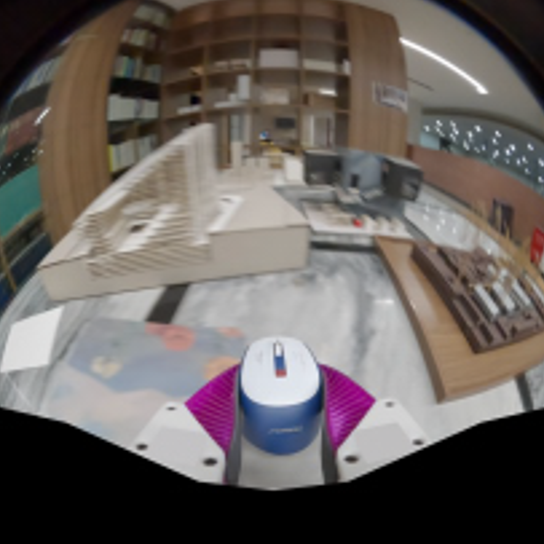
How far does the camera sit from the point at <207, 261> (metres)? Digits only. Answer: 0.37
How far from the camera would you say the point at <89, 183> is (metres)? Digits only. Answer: 1.26
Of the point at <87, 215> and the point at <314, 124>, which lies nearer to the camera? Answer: point at <87, 215>
